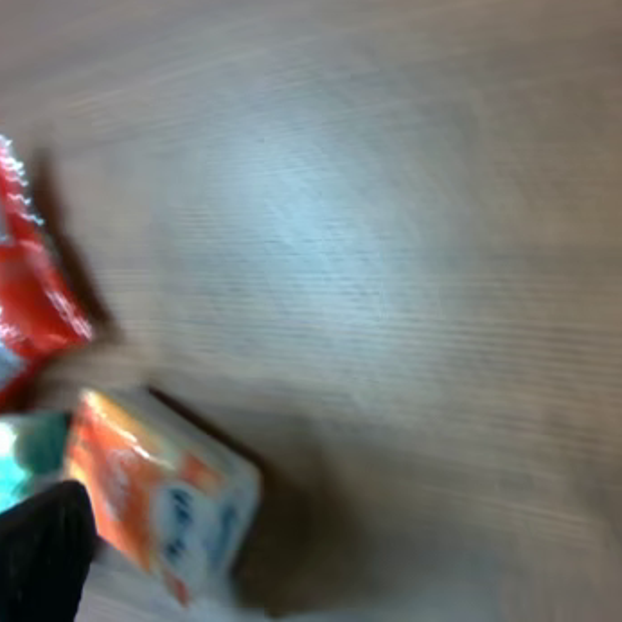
Does the packet near (173, 486) appear on the left or right relative to the tool tip?
=> Left.
What is the forward (approach-axis) distance from the jaw tips to the packet near (173, 486)?
=> 8 cm.
